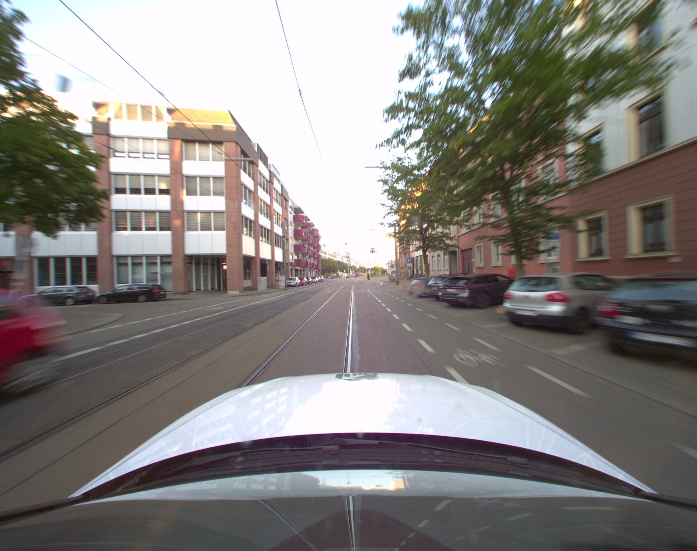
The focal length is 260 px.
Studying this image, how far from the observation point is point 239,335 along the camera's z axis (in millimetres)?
6846

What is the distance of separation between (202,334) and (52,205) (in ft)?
39.2

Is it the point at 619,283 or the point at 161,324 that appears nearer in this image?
the point at 619,283

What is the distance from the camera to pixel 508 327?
733 cm

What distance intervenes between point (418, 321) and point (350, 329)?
275 centimetres

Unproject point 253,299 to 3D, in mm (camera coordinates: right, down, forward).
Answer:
(-7210, 1837, 18773)

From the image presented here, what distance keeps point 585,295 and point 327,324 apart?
673 centimetres

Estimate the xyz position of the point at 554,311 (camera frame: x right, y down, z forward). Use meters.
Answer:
(4.77, 0.88, 6.19)

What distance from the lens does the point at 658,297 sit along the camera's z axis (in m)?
3.99

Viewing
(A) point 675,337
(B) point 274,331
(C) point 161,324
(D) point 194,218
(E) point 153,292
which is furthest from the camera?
(D) point 194,218

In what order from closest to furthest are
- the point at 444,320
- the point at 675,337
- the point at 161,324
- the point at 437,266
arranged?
the point at 675,337 < the point at 444,320 < the point at 161,324 < the point at 437,266

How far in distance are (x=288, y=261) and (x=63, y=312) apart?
41055mm

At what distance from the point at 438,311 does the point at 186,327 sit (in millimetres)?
9141

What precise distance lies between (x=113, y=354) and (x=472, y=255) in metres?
24.1

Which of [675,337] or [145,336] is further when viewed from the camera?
[145,336]

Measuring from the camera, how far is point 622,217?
1008 centimetres

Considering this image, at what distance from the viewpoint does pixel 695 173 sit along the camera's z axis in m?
7.92

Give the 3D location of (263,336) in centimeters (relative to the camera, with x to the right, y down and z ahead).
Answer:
(-228, 157, 665)

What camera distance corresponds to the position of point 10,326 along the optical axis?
3.49m

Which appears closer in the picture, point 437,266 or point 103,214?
point 103,214

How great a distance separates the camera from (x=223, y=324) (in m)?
8.79

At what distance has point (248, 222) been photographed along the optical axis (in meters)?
28.8

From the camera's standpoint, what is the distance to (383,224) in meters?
18.9
